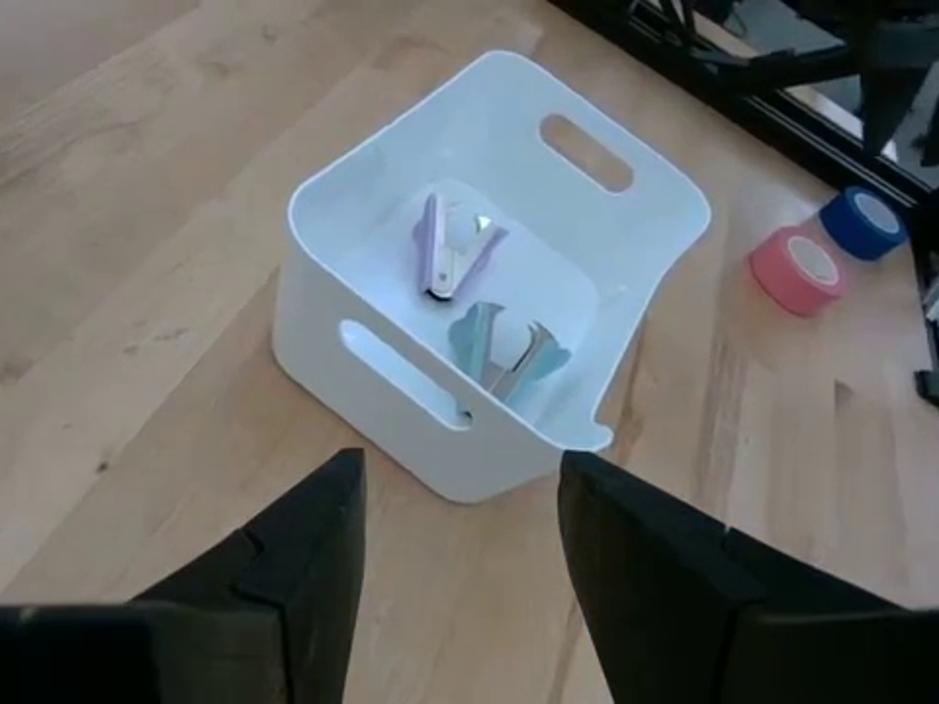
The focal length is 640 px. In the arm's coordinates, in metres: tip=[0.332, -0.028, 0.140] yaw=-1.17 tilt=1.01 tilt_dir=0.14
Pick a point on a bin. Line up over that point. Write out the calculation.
Bin: pixel (493, 276)
Spot straight below the gripper: (269, 634)
Gap right in the picture ≈ 0.097 m
Gap up in the picture ≈ 0.188 m
Picture right, in the arm's axes = (cos(yaw), sin(yaw)) = (cos(-1.17), sin(-1.17)) = (0.390, -0.921)
Picture up, in the arm's axes = (-sin(yaw), cos(yaw)) = (0.921, 0.390)
Move = gap right × picture right + gap up × picture up = 0.097 × (0.390, -0.921) + 0.188 × (0.921, 0.390) = (0.211, -0.016) m
New position = tip + move = (0.332, -0.028) + (0.211, -0.016) = (0.543, -0.044) m
Length of the move = √(0.211² + (-0.016)²) = 0.212 m
Lined up before the move (within 0.02 m)? 0.212 ≥ 0.02, so no
